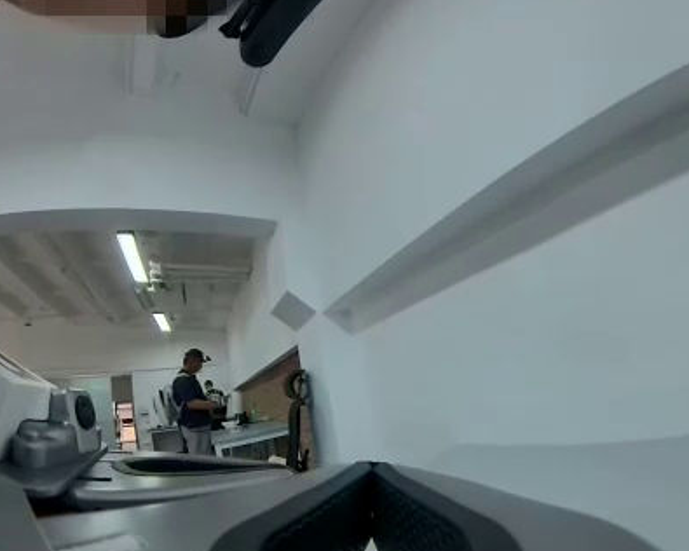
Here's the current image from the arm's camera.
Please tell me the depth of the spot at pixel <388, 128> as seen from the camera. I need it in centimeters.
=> 117.5 cm
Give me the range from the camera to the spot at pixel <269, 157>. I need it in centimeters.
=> 214.7 cm
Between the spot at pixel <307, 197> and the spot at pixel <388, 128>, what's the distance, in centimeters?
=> 93.8 cm
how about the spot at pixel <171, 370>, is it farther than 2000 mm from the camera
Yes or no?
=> yes
